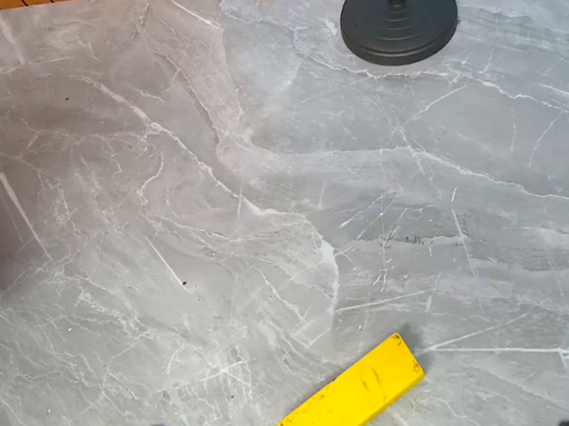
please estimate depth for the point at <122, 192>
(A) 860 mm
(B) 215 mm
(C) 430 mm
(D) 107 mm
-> C
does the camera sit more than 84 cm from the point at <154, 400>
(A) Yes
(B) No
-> B
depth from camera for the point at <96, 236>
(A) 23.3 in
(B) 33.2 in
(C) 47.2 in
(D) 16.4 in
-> D
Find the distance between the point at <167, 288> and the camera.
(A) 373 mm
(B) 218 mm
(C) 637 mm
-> A
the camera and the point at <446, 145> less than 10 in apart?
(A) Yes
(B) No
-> B
